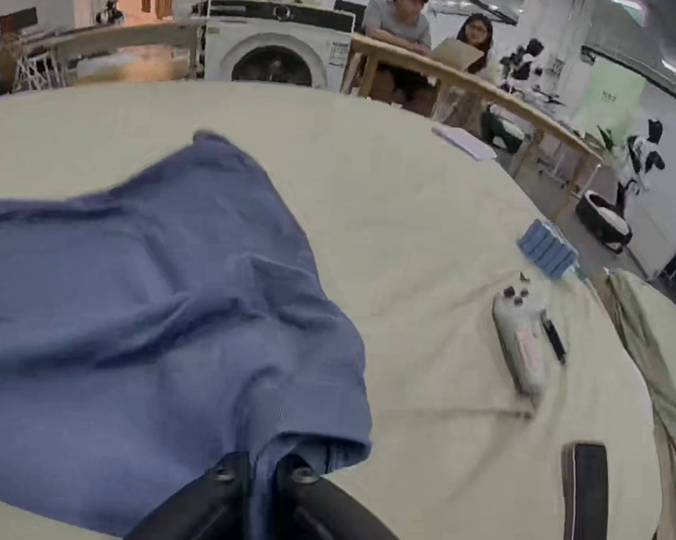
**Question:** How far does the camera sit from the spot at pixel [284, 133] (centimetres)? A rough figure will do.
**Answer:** 55 centimetres.

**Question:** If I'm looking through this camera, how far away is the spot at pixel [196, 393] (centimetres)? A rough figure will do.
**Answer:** 15 centimetres, roughly.

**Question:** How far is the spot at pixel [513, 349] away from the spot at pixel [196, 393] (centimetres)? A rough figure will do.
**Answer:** Around 30 centimetres.

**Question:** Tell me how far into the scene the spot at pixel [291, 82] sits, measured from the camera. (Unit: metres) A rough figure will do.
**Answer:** The camera is 1.28 metres from the spot at pixel [291, 82].

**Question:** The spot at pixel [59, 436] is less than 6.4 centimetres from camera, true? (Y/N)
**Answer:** N

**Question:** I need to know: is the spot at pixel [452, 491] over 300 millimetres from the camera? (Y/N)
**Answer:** N

